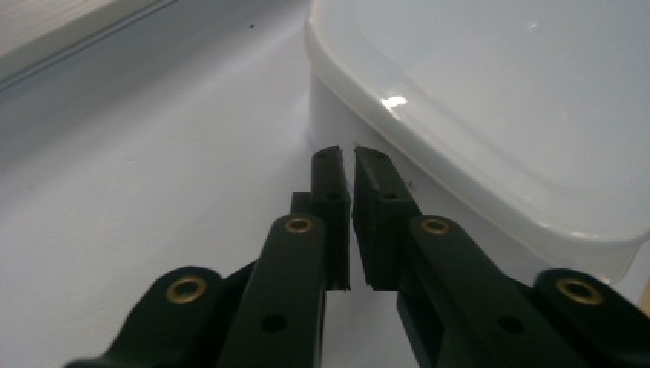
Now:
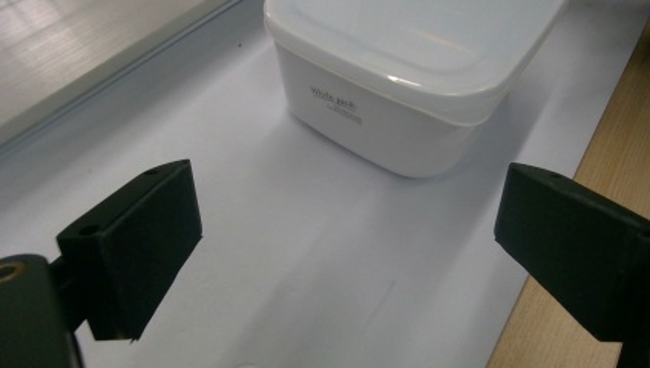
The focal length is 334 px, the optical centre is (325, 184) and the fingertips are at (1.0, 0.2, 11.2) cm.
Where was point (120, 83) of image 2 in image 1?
[86, 53]
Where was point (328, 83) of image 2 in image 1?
[382, 148]
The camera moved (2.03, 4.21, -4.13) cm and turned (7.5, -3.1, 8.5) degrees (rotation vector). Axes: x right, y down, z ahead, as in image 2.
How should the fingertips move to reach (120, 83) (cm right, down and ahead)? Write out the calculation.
In image 1: (86, 53)
Lens distortion: small
Without the rotation = (86, 53) rotated by (-7.5, 3.1, -8.5) degrees = (107, 137)
Shift in y = 137 - 83 = 54 px
Pixels from centre = 137 - 184 = -47 px
Depth = (focal length · move down - pixels from centre · move ahead) / shift = (334 · 4.21 - (-47) · (-4.13)) / 54 = (1406.14 - 194.11) / 54 = 1212.03 / 54 = 22.4 cm
Right of the camera = (x - centre x) · depth / focal length = (120 - 325) · 22.4 / 334 = -13.7 cm
Down from the camera = (y - centre y) · depth / focal length = (83 - 184) · 22.4 / 334 = -6.8 cm
Offset = (right, down, depth) - fingertips = (-13.7, -6.8, 22.4) - (1.0, 0.2, 11.2) = (-14.7, -7.0, 11.2) cm
Between the fingers? no
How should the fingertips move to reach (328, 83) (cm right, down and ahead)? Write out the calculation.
In image 1: (382, 148)
Lens distortion: small
Without the rotation = (382, 148) rotated by (-7.5, 3.1, -8.5) degrees = (398, 182)
Shift in y = 182 - 83 = 99 px
Pixels from centre = 182 - 184 = -2 px
Depth = (focal length · move down - pixels from centre · move ahead) / shift = (334 · 4.21 - (-2) · (-4.13)) / 99 = (1406.14 - 8.26) / 99 = 1397.88 / 99 = 14.1 cm
Right of the camera = (x - centre x) · depth / focal length = (328 - 325) · 14.1 / 334 = 0.1 cm
Down from the camera = (y - centre y) · depth / focal length = (83 - 184) · 14.1 / 334 = -4.3 cm
Offset = (right, down, depth) - fingertips = (0.1, -4.3, 14.1) - (1.0, 0.2, 11.2) = (-0.9, -4.5, 2.9) cm
Between the fingers? no
